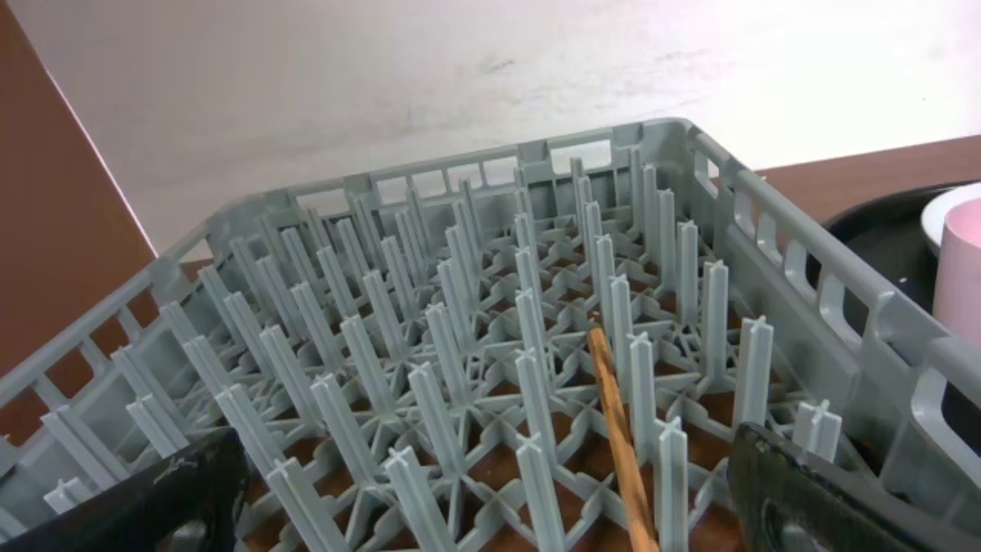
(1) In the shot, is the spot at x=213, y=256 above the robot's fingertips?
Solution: Yes.
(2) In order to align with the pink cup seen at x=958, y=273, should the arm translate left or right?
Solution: Right, I think.
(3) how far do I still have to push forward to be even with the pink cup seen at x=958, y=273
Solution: Around 0.163 meters to go.
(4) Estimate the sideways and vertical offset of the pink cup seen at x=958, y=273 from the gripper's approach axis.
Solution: Move 0.246 meters right and 0.040 meters down.
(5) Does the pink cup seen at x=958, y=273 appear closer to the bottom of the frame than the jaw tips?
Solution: No.
